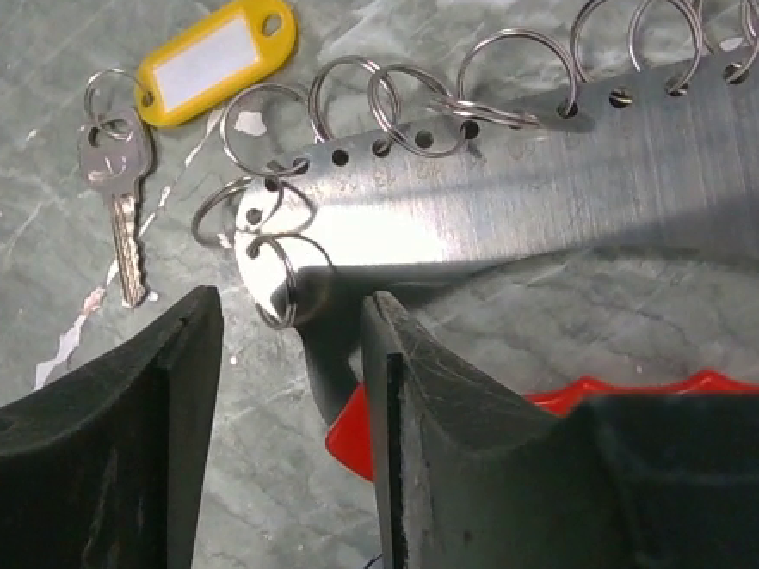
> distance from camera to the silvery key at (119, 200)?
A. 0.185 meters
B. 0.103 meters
A
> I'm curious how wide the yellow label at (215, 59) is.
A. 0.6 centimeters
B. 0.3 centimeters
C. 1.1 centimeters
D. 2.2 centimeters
D
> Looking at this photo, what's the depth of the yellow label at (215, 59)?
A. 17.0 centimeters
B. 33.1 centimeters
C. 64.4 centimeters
A
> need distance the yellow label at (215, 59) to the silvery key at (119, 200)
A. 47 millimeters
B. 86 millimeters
A
